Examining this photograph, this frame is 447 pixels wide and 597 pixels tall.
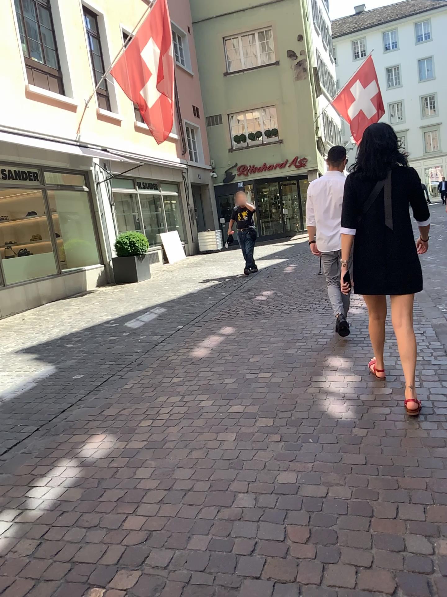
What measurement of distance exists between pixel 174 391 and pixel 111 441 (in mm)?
809

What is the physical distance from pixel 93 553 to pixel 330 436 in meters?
1.38

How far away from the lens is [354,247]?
3092 millimetres

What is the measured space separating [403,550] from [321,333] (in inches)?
125

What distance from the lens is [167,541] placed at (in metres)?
2.03

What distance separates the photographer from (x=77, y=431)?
10.9 ft

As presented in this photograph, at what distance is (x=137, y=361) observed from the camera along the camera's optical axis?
480 cm

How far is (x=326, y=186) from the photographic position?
177 inches

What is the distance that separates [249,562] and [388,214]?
2.04 meters

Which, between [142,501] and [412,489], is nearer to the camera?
[412,489]

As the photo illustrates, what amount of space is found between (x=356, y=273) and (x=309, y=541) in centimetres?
169

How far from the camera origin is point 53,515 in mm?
2340

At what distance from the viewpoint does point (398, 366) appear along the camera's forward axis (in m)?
3.56

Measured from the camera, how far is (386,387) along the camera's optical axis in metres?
3.41

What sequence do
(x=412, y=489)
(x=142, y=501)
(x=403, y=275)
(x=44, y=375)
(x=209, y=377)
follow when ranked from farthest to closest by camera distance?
(x=44, y=375)
(x=209, y=377)
(x=403, y=275)
(x=142, y=501)
(x=412, y=489)

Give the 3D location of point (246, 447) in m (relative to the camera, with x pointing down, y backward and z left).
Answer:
(0.83, -2.75, -0.12)

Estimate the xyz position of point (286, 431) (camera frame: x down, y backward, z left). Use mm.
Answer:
(781, -2887, -360)

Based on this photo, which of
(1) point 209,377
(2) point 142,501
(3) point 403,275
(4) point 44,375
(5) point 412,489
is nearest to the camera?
(5) point 412,489

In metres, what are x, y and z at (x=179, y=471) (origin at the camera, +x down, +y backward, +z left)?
(0.91, -2.59, 0.23)

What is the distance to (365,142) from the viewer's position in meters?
2.94

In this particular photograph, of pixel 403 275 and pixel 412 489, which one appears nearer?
pixel 412 489

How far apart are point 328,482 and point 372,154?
6.02 ft
